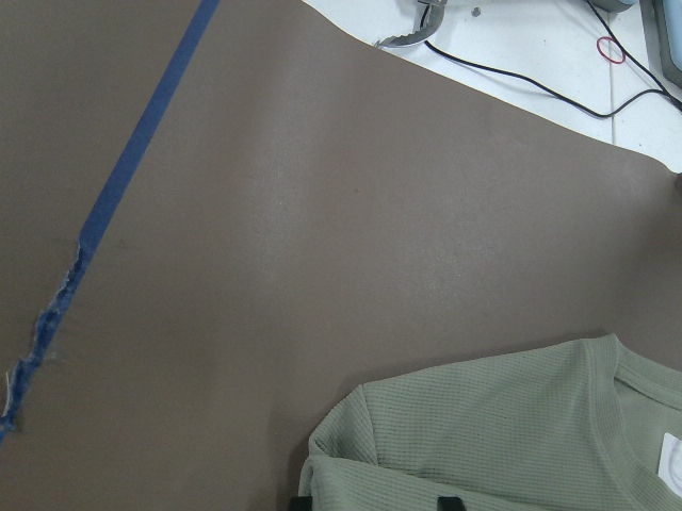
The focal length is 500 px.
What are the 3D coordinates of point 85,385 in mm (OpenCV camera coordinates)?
(-110, 55, 213)

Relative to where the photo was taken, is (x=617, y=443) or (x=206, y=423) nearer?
(x=206, y=423)

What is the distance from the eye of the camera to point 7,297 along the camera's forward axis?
0.711 ft

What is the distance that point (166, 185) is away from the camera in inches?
10.19

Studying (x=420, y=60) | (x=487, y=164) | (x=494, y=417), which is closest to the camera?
(x=494, y=417)

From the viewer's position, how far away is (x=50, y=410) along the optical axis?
0.676 ft

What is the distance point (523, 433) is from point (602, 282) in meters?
0.122

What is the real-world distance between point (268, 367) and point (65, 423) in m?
0.088

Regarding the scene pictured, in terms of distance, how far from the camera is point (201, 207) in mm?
260

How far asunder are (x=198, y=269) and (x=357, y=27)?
34.9 centimetres

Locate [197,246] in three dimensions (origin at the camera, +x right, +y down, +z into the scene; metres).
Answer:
(-0.073, -0.006, 0.251)

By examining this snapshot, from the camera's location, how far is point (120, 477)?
0.204m

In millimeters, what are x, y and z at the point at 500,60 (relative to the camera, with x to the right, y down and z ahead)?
(173, -216, 539)

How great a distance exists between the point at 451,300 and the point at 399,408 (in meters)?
0.072

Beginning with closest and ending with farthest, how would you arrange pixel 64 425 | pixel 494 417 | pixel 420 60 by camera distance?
pixel 64 425 → pixel 494 417 → pixel 420 60

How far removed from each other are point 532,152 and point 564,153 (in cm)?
2.8

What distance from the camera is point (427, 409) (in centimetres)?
25.0

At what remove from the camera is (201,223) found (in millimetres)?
257

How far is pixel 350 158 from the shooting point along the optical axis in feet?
0.985

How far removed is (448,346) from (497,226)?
0.298 ft

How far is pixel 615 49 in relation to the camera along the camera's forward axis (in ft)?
2.008

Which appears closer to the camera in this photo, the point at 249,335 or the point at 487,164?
the point at 249,335

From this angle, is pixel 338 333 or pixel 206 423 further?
pixel 338 333
